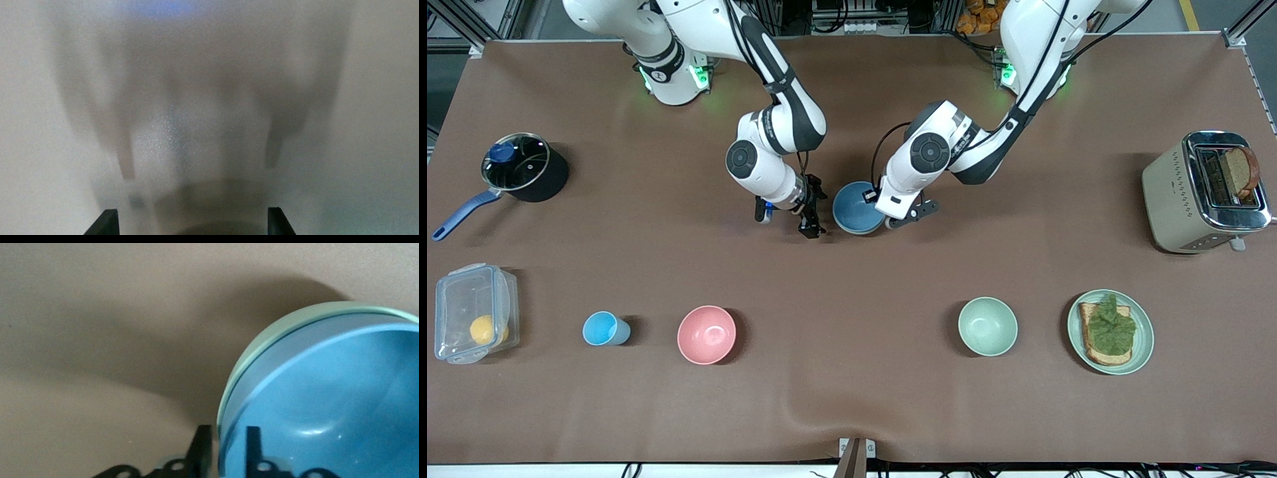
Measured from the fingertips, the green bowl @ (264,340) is 0.07 meters away.
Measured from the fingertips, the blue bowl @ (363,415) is 0.09 meters away.
